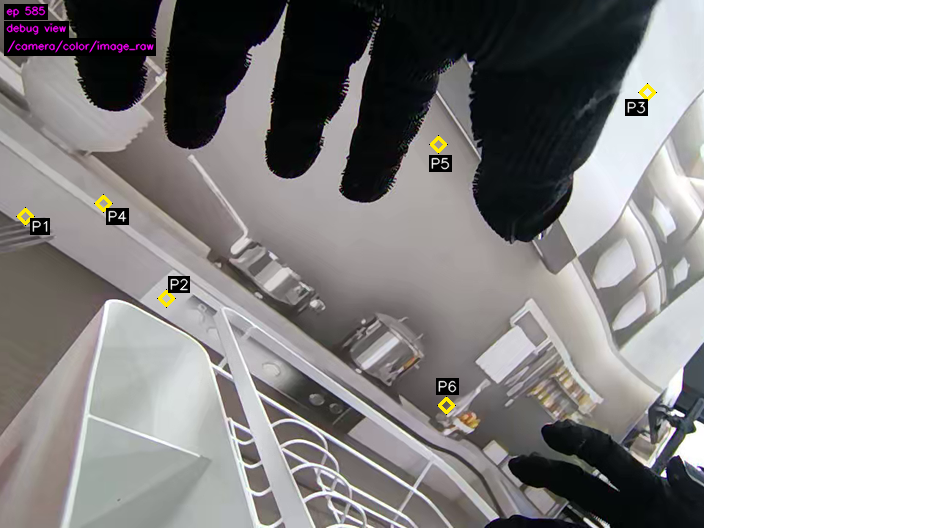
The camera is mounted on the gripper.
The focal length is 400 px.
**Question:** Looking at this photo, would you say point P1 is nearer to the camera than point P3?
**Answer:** Yes.

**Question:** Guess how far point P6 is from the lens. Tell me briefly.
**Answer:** The scene depth at point P6 is 725 mm.

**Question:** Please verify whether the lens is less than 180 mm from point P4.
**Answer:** No.

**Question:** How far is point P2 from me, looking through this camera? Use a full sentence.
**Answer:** Along the camera's viewing axis, point P2 is 479 mm out.

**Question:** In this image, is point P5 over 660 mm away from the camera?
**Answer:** No.

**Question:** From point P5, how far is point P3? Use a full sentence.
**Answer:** The Euclidean distance from point P5 to point P3 measures 407 mm.

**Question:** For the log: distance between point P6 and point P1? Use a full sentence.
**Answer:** A straight line from point P6 to point P1 would be 668 mm long.

